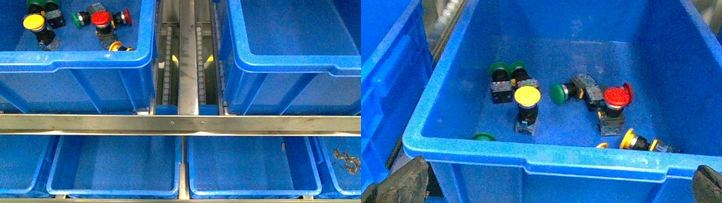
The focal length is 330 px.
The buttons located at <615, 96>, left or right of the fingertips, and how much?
Close to 0.132 meters right.
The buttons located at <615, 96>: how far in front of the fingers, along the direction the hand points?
Roughly 0.378 meters.
